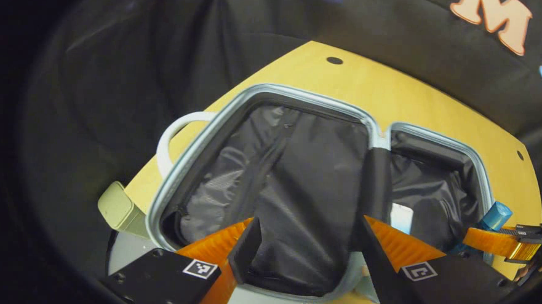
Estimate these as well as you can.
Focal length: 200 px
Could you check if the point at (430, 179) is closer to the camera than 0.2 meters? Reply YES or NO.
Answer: NO.
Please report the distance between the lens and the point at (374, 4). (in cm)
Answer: 36.7 centimeters.
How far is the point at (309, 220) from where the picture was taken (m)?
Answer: 0.202 meters.
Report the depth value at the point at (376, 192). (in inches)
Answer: 7.6 inches.
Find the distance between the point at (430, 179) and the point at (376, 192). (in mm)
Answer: 166 millimeters.
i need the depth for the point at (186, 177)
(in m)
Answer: 0.215 meters.
